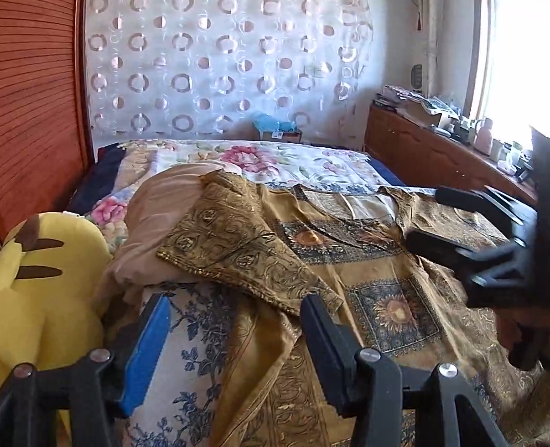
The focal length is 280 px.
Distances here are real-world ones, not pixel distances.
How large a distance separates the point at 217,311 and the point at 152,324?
163 millimetres

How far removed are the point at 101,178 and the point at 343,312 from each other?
0.914 m

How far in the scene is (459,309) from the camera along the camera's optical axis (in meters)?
0.277

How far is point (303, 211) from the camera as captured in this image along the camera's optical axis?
0.415m

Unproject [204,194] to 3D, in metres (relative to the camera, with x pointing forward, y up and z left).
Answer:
(0.326, 0.034, 0.083)

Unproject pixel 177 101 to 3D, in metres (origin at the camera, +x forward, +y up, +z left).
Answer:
(1.807, 0.895, 0.681)

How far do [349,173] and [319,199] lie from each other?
0.938 metres

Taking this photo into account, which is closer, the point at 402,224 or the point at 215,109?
the point at 402,224

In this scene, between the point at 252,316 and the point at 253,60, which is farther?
the point at 253,60

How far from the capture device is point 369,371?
7.0cm

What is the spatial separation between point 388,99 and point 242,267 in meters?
2.274

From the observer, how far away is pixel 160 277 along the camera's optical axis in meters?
0.251

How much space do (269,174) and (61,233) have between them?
0.840 m

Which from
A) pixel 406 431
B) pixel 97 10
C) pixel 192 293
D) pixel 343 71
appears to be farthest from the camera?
pixel 343 71

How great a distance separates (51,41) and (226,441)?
110.0 cm

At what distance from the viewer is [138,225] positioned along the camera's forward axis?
0.298 metres

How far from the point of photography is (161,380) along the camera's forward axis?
179 mm

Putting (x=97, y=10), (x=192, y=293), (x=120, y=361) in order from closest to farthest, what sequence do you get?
(x=120, y=361), (x=192, y=293), (x=97, y=10)

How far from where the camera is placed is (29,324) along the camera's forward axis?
23.0cm

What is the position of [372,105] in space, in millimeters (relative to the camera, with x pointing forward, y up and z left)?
(2175, 1006, -866)

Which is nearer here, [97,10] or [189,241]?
[189,241]

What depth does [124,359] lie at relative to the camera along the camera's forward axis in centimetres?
6.7

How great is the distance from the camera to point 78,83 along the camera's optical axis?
0.826m
